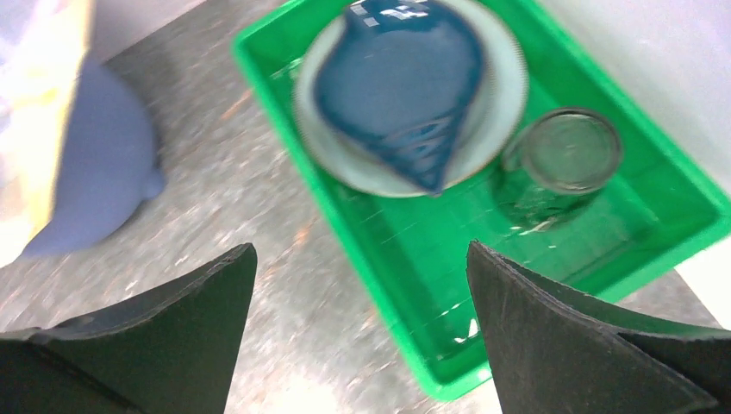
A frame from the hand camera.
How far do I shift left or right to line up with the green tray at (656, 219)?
Something like 24.4 centimetres to the right.
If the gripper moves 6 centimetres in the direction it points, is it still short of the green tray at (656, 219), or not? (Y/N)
Y.
